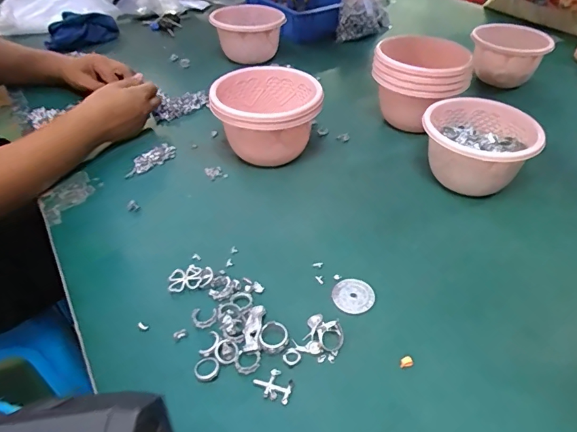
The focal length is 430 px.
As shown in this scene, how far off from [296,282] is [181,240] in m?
0.145

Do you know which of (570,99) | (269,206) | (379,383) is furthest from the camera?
(570,99)

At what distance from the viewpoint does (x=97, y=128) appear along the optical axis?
1.930 ft

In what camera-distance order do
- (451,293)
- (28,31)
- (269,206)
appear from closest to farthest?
(451,293) < (269,206) < (28,31)

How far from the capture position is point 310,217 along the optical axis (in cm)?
53.4

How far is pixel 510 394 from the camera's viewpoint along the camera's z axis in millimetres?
353

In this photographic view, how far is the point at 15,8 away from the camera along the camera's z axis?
887 mm

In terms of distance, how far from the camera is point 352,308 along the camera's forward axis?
425 mm

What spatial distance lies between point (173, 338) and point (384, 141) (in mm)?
434

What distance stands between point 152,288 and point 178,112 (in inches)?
14.47

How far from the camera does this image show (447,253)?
471 millimetres

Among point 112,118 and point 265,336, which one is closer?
point 265,336

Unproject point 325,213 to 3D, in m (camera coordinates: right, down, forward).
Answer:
(0.048, -0.004, 0.540)

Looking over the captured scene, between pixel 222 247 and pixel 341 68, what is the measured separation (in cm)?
59.1

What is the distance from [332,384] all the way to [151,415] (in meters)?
0.218

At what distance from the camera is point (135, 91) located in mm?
629

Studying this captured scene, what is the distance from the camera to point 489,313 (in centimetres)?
41.4

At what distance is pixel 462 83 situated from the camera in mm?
605

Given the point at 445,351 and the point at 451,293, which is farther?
the point at 451,293

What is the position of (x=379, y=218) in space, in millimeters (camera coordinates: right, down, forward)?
(114, 3, 522)

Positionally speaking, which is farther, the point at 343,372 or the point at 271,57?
the point at 271,57

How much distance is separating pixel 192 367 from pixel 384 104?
1.598 feet

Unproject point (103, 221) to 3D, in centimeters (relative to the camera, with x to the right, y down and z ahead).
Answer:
(-21.9, 0.5, 53.3)
